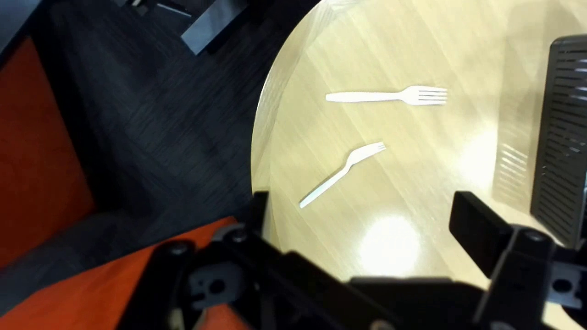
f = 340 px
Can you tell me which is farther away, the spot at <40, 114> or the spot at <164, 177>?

the spot at <164, 177>

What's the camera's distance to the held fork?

I don't see a held fork.

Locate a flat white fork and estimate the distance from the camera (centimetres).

<386, 96>, 46.8 cm

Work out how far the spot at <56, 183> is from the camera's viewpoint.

approx. 91.8 cm

